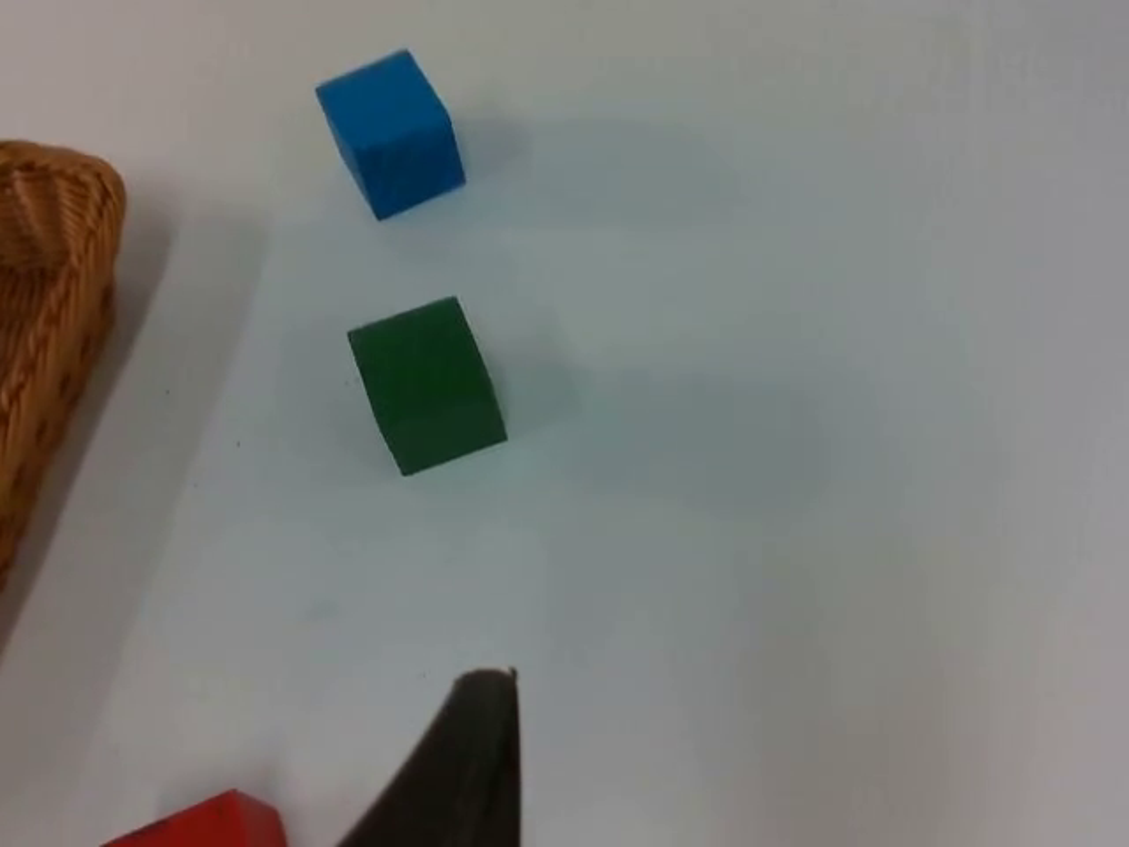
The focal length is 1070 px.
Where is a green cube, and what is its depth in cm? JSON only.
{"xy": [426, 382], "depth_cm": 43.3}
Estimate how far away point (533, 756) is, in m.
0.411
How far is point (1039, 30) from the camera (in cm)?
55.6
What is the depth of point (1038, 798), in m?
0.390
